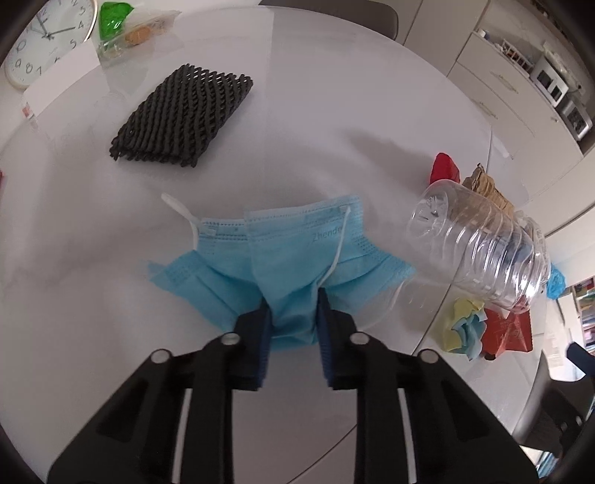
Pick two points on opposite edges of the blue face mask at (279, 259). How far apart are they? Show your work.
Physical size: about 7.5 cm
Endpoints: (272, 209), (292, 347)
Apparent size = sqrt((292 - 272)^2 + (347 - 209)^2) = 139 px
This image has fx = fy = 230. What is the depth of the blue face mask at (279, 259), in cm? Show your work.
Distance from the camera = focal length * physical size / apparent size = 230 * 7.5 / 139 = 12.4 cm
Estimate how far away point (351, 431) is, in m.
0.106
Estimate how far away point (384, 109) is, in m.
0.218
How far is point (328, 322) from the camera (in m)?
0.089
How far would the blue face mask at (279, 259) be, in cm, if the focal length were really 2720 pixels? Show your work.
Distance from the camera = focal length * physical size / apparent size = 2720 * 7.5 / 139 = 146.8 cm
